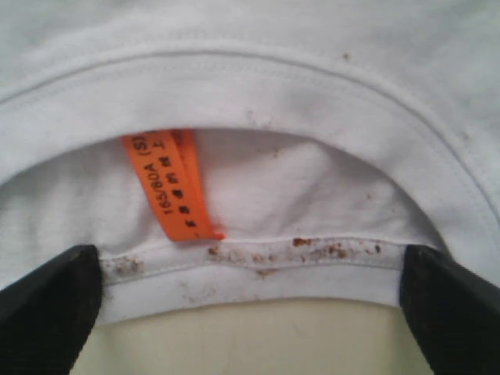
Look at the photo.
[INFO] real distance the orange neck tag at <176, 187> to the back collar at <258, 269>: 3.6 centimeters.
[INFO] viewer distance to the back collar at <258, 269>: 11.6 centimeters.
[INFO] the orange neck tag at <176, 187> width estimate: 1.6 centimeters.
